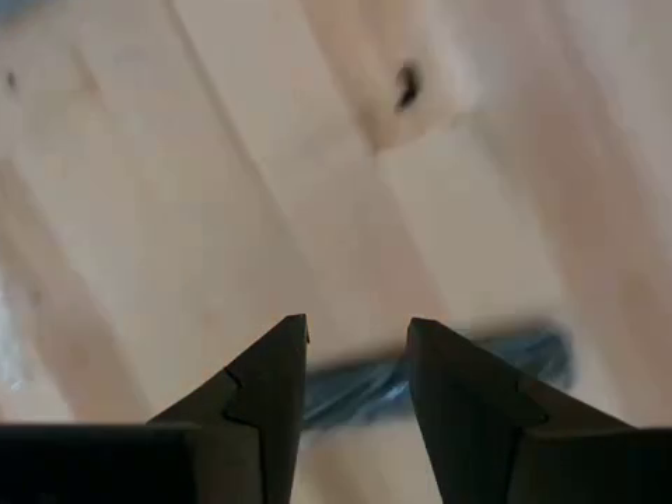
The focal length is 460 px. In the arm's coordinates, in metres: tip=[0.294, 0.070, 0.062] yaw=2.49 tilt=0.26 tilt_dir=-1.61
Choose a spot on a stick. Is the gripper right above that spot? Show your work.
Stick: at (535, 354)
Spot straight below the gripper: (368, 273)
Offset right in the image ≈ 0.065 m
Offset up in the image ≈ -0.031 m
Image right, in the arm's axes = (cos(yaw), sin(yaw)) = (cos(2.49), sin(2.49)) = (-0.795, 0.606)
Image up, in the arm's axes = (-sin(yaw), cos(yaw)) = (-0.606, -0.795)
Move = offset right · image right + offset up · image up = 0.065 · (-0.795, 0.606) + (-0.031) · (-0.606, -0.795) = (-0.033, 0.064) m
Target = tip + move = (0.294, 0.070) + (-0.033, 0.064) = (0.261, 0.134) m
Length of the move = √((-0.033)² + 0.064²) = 0.072 m
Lined up (within 0.02 m)? 0.072 ≥ 0.02, so no
